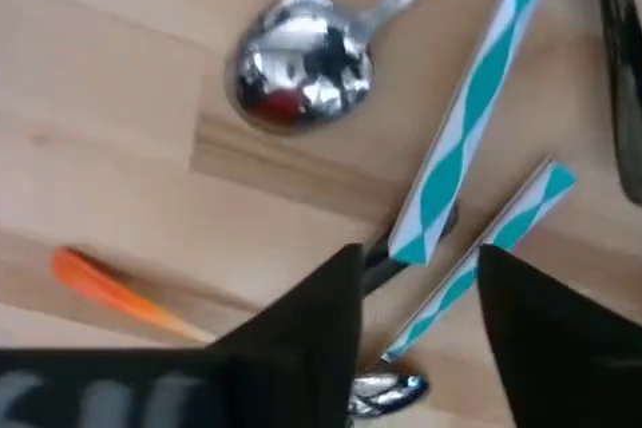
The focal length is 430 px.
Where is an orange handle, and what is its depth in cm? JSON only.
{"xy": [79, 274], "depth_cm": 16.3}
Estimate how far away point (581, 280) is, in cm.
17.0
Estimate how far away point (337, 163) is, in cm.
14.6
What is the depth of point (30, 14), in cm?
12.4
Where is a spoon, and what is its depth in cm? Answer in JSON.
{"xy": [300, 64], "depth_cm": 12.7}
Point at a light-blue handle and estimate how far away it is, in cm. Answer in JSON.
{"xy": [419, 226], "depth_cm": 14.8}
